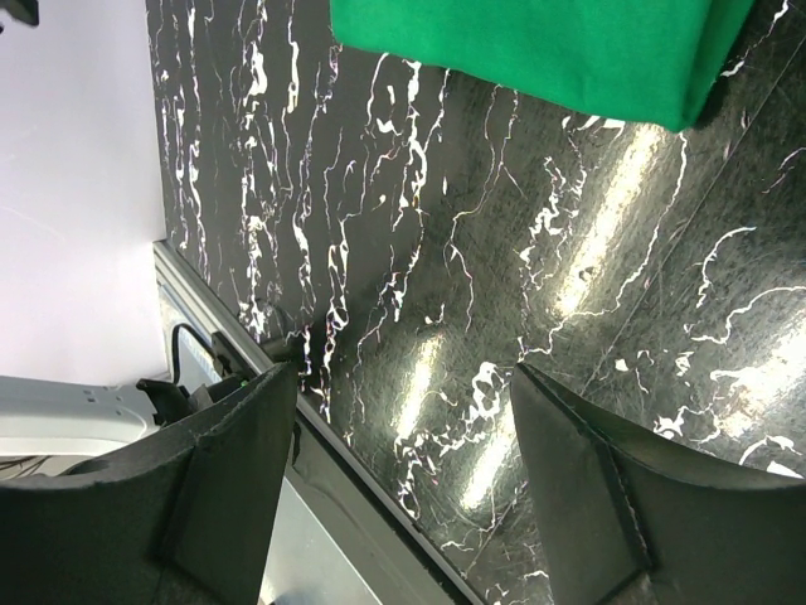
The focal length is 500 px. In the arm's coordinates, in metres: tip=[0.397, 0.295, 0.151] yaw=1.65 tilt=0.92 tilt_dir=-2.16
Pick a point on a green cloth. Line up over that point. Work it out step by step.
Green cloth: pixel (622, 59)
Spot straight below the gripper: (610, 275)
Offset right in the image ≈ 0.003 m
Offset up in the image ≈ 0.094 m
Image right, in the arm's axes = (cos(yaw), sin(yaw)) = (cos(1.65), sin(1.65)) = (-0.079, 0.997)
Image up, in the arm's axes = (-sin(yaw), cos(yaw)) = (-0.997, -0.079)
Move = offset right × image right + offset up × image up = 0.003 × (-0.079, 0.997) + 0.094 × (-0.997, -0.079) = (-0.094, -0.004) m
Target = tip + move = (0.397, 0.295) + (-0.094, -0.004) = (0.303, 0.291) m
Distance to move = √((-0.094)² + (-0.004)²) = 0.094 m
Lined up before moving (within 0.02 m)? 0.094 ≥ 0.02, so no
